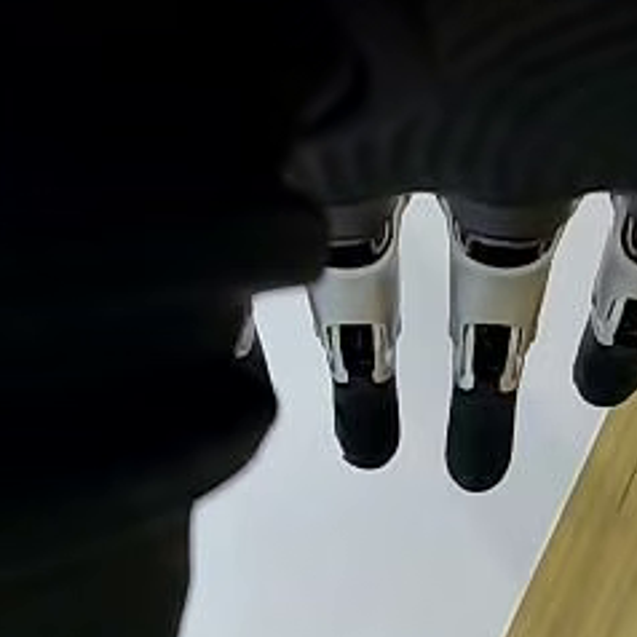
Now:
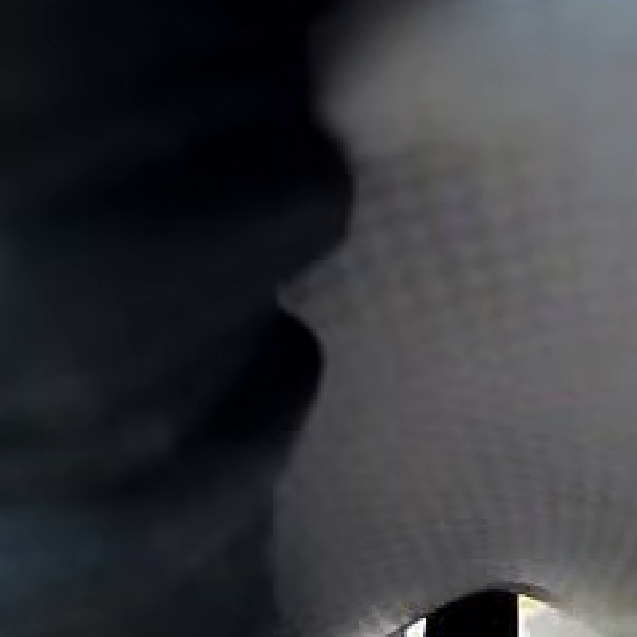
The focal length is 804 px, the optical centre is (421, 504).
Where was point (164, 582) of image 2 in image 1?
on the gripper
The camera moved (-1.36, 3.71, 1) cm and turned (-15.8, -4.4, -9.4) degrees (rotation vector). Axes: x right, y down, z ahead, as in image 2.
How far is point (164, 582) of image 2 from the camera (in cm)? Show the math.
Same point in image 1: it moves with the camera, so can't triangulate
Depth ≈ 5.1 cm
